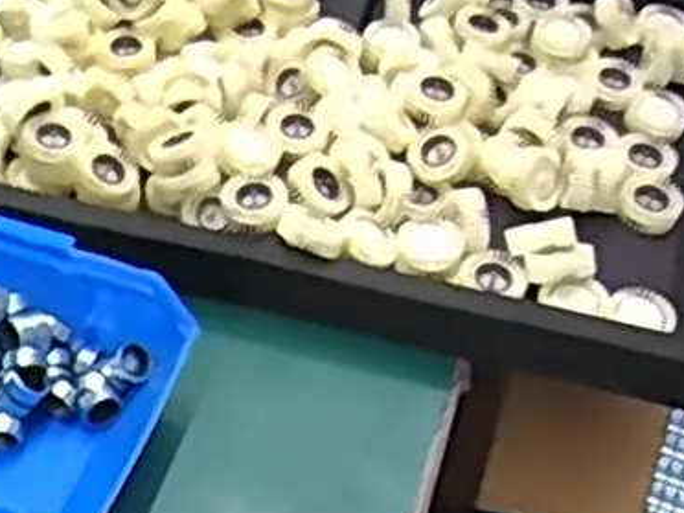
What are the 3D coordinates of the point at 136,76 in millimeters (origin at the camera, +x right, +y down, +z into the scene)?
(-111, -97, 649)

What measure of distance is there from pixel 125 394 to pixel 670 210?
0.289 m

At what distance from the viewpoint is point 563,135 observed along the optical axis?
0.639 meters

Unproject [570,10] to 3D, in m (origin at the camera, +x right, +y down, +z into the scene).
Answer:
(0.131, -0.142, 0.711)

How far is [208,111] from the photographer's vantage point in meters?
0.613

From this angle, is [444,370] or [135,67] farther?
[135,67]

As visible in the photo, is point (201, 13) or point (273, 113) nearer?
point (273, 113)

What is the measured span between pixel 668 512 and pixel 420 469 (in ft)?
0.785

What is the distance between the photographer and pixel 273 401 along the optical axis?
1.838 feet

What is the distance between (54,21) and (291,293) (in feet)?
0.750

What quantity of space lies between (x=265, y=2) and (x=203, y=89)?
0.321 feet

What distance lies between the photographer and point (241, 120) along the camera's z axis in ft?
2.044

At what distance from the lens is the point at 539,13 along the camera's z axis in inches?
28.42

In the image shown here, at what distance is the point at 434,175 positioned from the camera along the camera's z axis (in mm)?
616

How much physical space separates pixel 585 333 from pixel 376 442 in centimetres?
10.6

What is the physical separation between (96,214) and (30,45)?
0.441ft

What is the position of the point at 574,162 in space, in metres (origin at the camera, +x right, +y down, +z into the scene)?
(0.117, -0.048, 0.628)

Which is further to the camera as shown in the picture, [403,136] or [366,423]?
[403,136]

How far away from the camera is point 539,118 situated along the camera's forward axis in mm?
647

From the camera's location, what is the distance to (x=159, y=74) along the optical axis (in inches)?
25.02

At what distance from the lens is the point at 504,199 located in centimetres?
62.1
